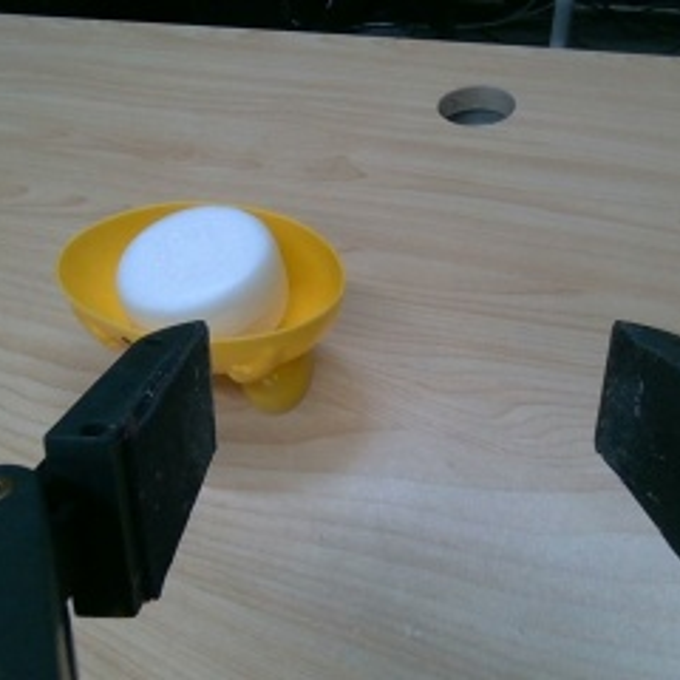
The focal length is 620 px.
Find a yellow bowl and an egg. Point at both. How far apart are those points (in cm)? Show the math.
Yellow bowl: pixel (262, 361), depth ~ 22.6 cm
Egg: pixel (199, 270), depth ~ 23.1 cm
Gap in the image plane ~ 4.2 cm
Depth gap = 23.1 - 22.6 = 0.5 cm
Straight-line distance = sqrt(gap in the image plane**2 + depth gap**2) = sqrt(4.2**2 + 0.5**2) = 4.2 cm
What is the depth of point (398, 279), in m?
0.305
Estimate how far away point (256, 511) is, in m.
0.234
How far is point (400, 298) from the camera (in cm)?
29.7
